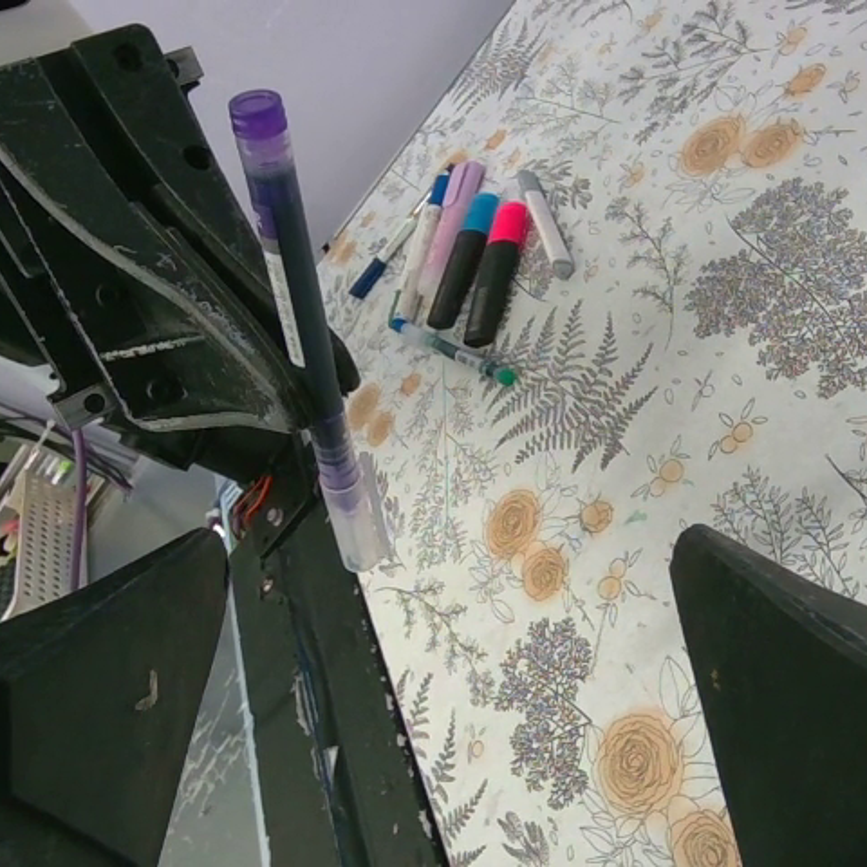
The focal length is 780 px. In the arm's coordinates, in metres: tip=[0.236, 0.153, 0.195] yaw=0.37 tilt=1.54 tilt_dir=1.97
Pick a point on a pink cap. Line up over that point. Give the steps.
Pink cap: pixel (512, 221)
Spot straight below the gripper: (865, 743)
Offset right in the picture ~ -0.116 m
Offset up in the picture ~ 0.365 m
Picture right, in the arm's axes = (cos(yaw), sin(yaw)) = (cos(0.37), sin(0.37)) = (0.932, 0.362)
Picture up, in the arm's axes = (-sin(yaw), cos(yaw)) = (-0.362, 0.932)
Move = offset right * picture right + offset up * picture up = -0.116 * (0.932, 0.362) + 0.365 * (-0.362, 0.932) = (-0.240, 0.298) m
Target = tip + move = (0.236, 0.153) + (-0.240, 0.298) = (-0.004, 0.451) m
Distance to move = sqrt((-0.240)**2 + 0.298**2) = 0.383 m
Lined up already (within 0.02 m)? 0.383 >= 0.02, so no
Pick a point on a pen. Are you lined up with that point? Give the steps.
Pen: pixel (257, 112)
Spot straight below the gripper: (865, 743)
Offset right in the picture ~ 0.019 m (measured parallel to the ground, though from here the point appears left of the landing spot)
Offset up in the picture ~ 0.048 m
Picture right, in the arm's axes = (cos(yaw), sin(yaw)) = (cos(0.37), sin(0.37)) = (0.932, 0.362)
Picture up, in the arm's axes = (-sin(yaw), cos(yaw)) = (-0.362, 0.932)
Move = offset right * picture right + offset up * picture up = 0.019 * (0.932, 0.362) + 0.048 * (-0.362, 0.932) = (0.000, 0.052) m
Target = tip + move = (0.236, 0.153) + (0.000, 0.052) = (0.236, 0.205) m
Distance to move = sqrt(0.000**2 + 0.052**2) = 0.052 m
Lined up (within 0.02 m)? 0.052 >= 0.02, so no
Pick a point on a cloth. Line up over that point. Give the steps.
Cloth: pixel (864, 360)
Spot straight below the gripper: (865, 743)
Offset right in the picture ~ 0.046 m
Offset up in the picture ~ 0.140 m
Picture right, in the arm's axes = (cos(yaw), sin(yaw)) = (cos(0.37), sin(0.37)) = (0.932, 0.362)
Picture up, in the arm's axes = (-sin(yaw), cos(yaw)) = (-0.362, 0.932)
Move = offset right * picture right + offset up * picture up = 0.046 * (0.932, 0.362) + 0.140 * (-0.362, 0.932) = (-0.008, 0.147) m
Target = tip + move = (0.236, 0.153) + (-0.008, 0.147) = (0.228, 0.300) m
Distance to move = sqrt((-0.008)**2 + 0.147**2) = 0.147 m
Lined up already (within 0.02 m)? 0.147 >= 0.02, so no
